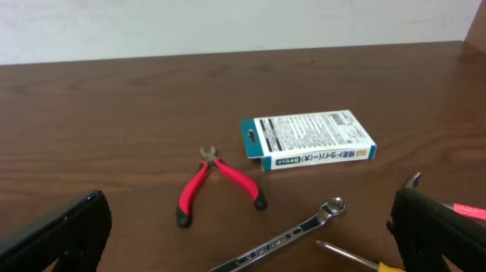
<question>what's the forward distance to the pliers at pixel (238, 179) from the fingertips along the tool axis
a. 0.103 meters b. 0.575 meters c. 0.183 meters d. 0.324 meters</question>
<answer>c.</answer>
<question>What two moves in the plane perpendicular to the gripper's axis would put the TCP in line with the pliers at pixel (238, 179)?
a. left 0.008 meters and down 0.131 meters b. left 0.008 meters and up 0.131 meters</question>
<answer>a.</answer>
